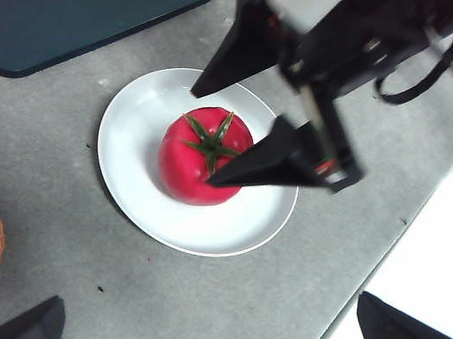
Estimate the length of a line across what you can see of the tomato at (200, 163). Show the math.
Real size: about 8.2 cm
Endpoints: (189, 203), (217, 107)
Size in pixels = sqrt((217 - 189)^2 + (203 - 107)^2) = 100 px
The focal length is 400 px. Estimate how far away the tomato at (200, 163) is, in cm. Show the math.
Distance = focal length * real size / size in pixels = 400 * 8.2 / 100 = 32.8 cm
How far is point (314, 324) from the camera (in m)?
0.351
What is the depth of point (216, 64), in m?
0.274
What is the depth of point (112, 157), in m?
0.335
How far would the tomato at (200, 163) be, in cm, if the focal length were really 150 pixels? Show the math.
Distance = focal length * real size / size in pixels = 150 * 8.2 / 100 = 12.3 cm
